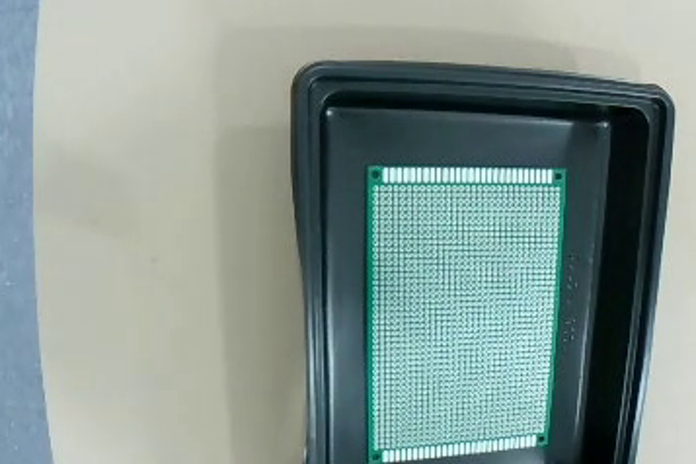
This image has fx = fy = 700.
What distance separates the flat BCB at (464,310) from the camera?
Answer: 10.7 inches
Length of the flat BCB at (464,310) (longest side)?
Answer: 4.6 inches
